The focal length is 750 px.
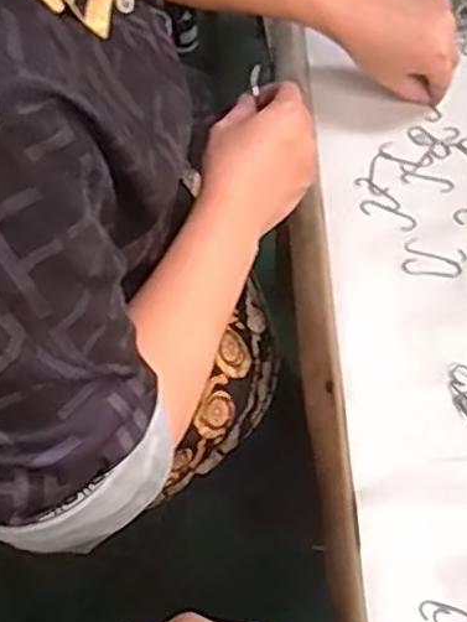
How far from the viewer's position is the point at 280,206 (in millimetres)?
527

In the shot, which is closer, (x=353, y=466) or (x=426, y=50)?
(x=353, y=466)

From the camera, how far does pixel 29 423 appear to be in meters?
0.312

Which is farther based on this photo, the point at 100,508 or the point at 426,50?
the point at 426,50

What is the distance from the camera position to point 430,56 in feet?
1.900

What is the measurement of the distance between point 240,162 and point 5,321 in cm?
26.8

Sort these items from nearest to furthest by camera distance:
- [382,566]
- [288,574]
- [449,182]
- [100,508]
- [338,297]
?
[100,508] < [382,566] < [338,297] < [449,182] < [288,574]

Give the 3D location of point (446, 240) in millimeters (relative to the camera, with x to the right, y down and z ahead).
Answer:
(167, -54, 589)

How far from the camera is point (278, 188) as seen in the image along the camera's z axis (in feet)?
1.685

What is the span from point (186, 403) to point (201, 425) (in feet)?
0.529

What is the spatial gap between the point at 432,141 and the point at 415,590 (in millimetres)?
375

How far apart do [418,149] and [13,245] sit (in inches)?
17.93

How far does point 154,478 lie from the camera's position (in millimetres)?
393

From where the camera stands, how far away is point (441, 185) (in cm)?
62.0

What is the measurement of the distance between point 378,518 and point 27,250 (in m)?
0.302

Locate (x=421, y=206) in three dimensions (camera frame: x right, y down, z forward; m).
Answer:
(0.151, -0.083, 0.609)

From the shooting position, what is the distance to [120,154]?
30.6 centimetres

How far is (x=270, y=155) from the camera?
1.665 ft

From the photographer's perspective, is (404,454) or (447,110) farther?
(447,110)

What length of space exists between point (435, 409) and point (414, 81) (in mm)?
293

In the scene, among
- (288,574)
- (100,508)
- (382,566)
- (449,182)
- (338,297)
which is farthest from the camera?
(288,574)

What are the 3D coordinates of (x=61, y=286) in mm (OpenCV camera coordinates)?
(-63, -8, 289)

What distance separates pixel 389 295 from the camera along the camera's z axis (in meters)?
0.561
